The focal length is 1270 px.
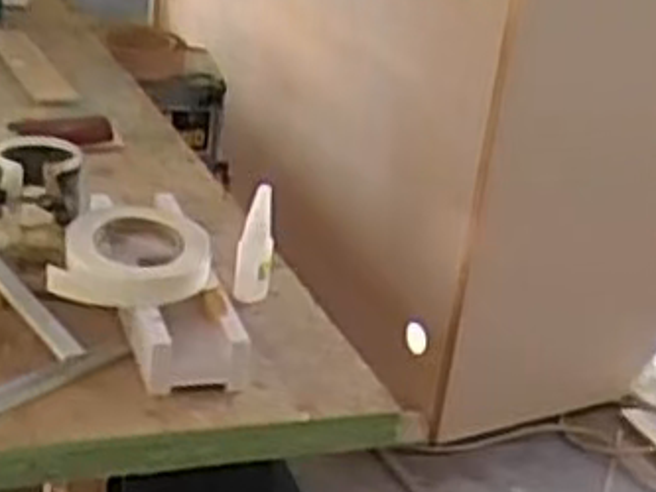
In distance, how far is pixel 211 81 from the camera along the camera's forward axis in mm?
2156

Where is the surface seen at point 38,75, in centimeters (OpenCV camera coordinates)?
(-36.2, -21.2, 157.9)

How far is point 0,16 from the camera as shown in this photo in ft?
5.77

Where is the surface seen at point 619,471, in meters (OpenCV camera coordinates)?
(0.561, 0.436, 2.467)

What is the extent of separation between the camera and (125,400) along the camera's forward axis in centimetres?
90.5

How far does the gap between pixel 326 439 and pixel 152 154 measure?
50.1cm

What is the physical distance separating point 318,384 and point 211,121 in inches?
48.26

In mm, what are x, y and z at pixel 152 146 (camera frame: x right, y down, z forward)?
(-187, -106, 1349)

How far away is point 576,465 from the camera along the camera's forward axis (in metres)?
2.46

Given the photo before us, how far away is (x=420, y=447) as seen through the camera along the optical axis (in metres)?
2.44

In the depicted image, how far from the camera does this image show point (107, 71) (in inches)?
67.11

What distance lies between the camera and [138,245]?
1037mm

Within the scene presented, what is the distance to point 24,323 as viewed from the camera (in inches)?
37.23

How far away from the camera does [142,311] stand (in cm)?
95.0
